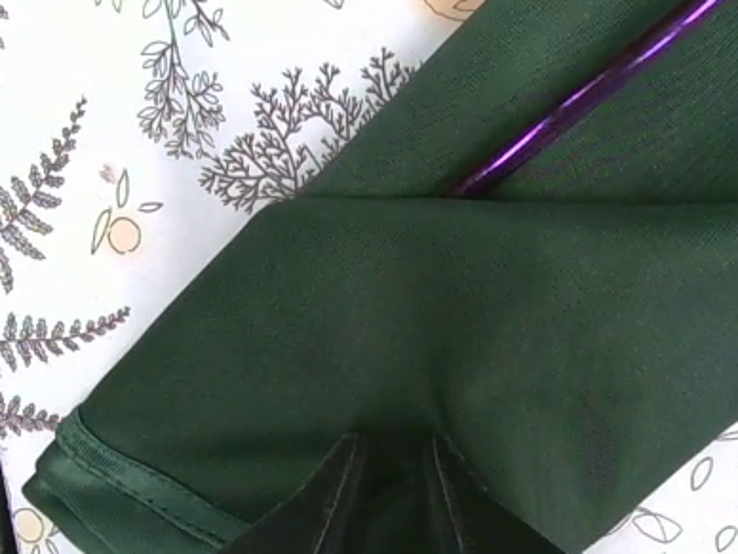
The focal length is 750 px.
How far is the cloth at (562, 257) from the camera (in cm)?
13.7
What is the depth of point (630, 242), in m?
0.122
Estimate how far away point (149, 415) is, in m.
0.142
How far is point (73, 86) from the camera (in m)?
0.150
